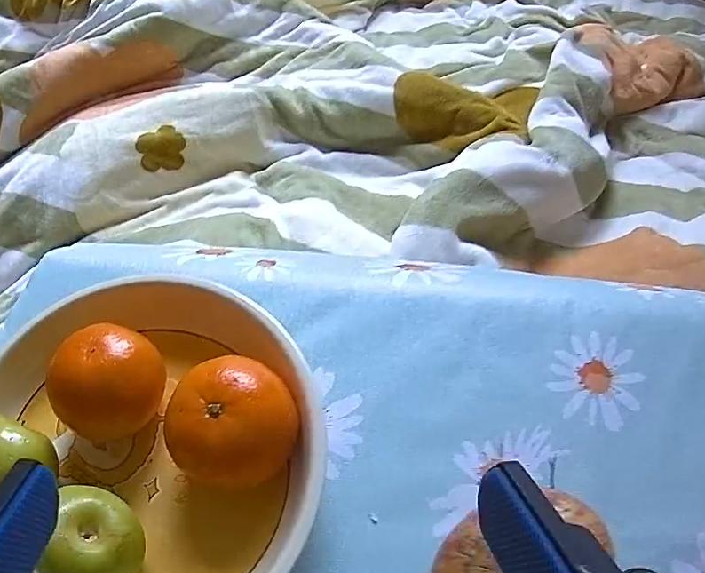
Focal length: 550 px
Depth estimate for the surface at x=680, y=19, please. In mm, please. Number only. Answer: 826
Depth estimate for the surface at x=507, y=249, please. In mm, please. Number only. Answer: 500
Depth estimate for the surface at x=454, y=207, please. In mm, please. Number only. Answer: 476
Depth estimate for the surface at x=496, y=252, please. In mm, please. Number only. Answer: 487
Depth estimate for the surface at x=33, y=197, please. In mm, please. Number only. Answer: 615
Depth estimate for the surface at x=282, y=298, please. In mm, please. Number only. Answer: 307
